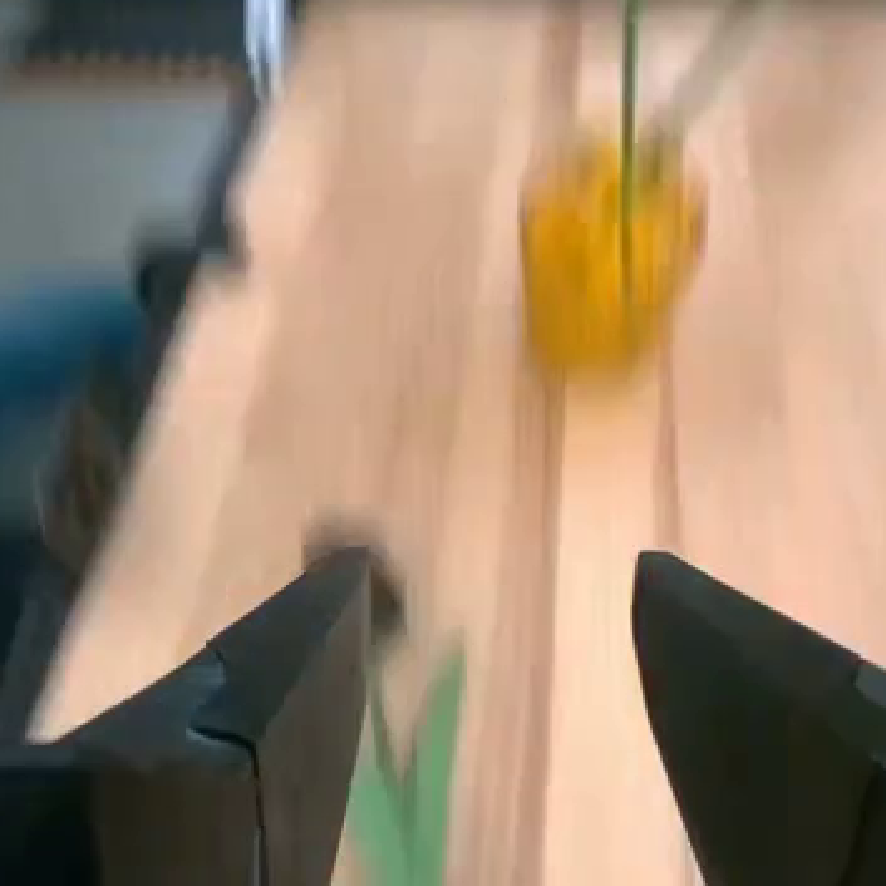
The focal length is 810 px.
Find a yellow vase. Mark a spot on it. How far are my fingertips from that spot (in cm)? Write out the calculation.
Where the fingertips would meet: at (509, 576), depth: about 10.9 cm
Yellow vase: at (596, 317), depth: about 31.4 cm
Forward = object depth - fingertip depth = 31.4 - 10.9 = 20.5 cm
Right of the fingertips: about 5.3 cm
Down from the fingertips: about -6.5 cm
Total distance = sqrt(forward^2 + right^2 + down^2) = sqrt(20.5^2 + 5.3^2 + (-6.5)^2) = 22.1 cm
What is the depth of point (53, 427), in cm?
31.0
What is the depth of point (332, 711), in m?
0.079
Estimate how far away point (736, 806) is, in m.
0.078
